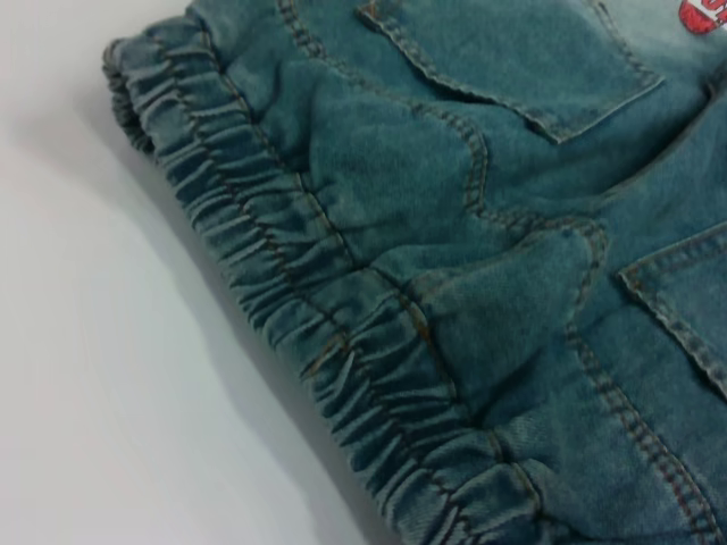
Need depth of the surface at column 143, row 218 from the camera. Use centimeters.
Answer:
23.9 centimeters
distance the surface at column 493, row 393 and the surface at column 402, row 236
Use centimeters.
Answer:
6.6 centimeters
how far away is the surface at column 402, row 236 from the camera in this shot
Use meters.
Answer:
0.252 meters
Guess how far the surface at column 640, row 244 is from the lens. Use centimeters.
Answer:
28.7 centimeters
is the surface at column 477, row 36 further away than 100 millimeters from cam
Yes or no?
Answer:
Yes
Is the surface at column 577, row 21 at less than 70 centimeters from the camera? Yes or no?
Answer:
Yes
